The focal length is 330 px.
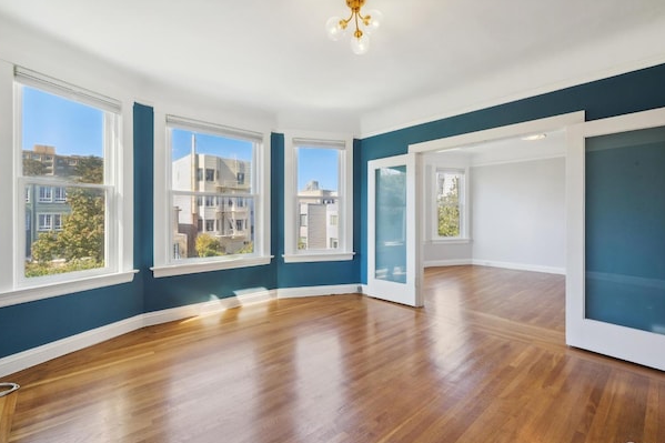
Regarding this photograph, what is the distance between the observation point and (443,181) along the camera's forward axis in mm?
7949

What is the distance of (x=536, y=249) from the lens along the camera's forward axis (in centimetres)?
697

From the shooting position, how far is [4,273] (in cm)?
261

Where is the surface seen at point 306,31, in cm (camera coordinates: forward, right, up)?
(270, -21, 156)

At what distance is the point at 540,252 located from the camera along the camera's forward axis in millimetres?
6915

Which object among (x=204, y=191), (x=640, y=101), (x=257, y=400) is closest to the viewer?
(x=257, y=400)

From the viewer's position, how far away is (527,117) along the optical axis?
333cm

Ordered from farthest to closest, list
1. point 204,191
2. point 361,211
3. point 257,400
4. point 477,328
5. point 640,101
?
point 361,211, point 204,191, point 477,328, point 640,101, point 257,400

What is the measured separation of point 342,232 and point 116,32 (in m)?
3.53

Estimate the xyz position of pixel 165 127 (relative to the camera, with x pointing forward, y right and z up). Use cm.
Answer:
(387, -194, 110)

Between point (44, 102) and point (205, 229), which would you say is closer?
point (44, 102)

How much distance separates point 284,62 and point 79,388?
3.23m

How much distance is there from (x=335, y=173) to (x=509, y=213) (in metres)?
4.68

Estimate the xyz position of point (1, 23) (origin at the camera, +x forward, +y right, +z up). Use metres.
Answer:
(2.56, -2.52, 1.50)

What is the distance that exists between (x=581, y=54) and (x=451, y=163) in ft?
16.3

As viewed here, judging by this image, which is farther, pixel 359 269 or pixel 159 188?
pixel 359 269

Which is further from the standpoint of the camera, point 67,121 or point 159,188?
point 159,188

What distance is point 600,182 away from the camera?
9.45ft

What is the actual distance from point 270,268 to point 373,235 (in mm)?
1624

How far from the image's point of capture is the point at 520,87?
11.1 feet

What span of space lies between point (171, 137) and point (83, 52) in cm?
112

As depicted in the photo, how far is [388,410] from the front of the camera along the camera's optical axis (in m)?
2.06

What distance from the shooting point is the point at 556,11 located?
2.42 m
